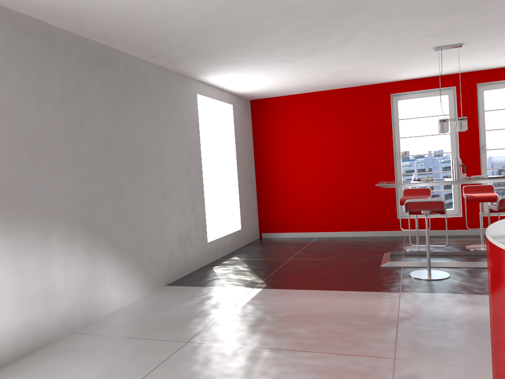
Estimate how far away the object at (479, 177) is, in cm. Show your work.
Edges: (466, 177), (489, 177)
Physical size ≈ 27.0 cm
Size in pixels = 489 − 466 = 23 px
Focal length ≈ 440 px
Distance = focal length × physical size ÷ size in pixels = 440 × 27.0 ÷ 23 = 516.5 cm
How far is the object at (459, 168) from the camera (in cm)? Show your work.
Edges: (458, 156), (459, 180)
Physical size ≈ 28.5 cm
Size in pixels = √((459 − 458)² + (180 − 156)²) = 24 px
Distance = focal length × physical size ÷ size in pixels = 440 × 28.5 ÷ 24 = 522.5 cm
